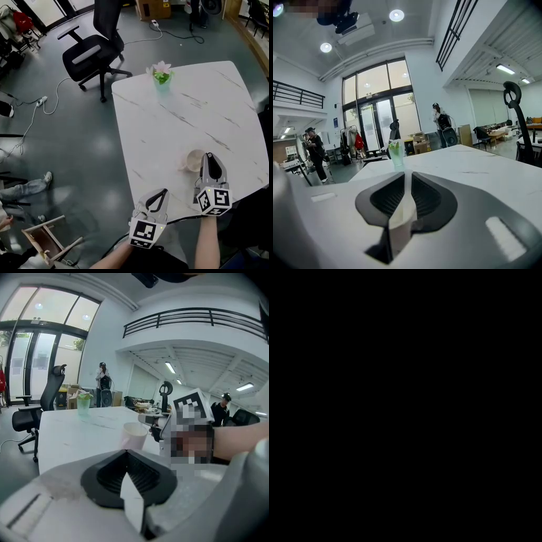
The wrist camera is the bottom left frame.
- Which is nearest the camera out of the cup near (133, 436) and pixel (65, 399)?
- the cup near (133, 436)
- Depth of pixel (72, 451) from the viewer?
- 0.168 metres
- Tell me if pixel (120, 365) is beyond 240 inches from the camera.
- no
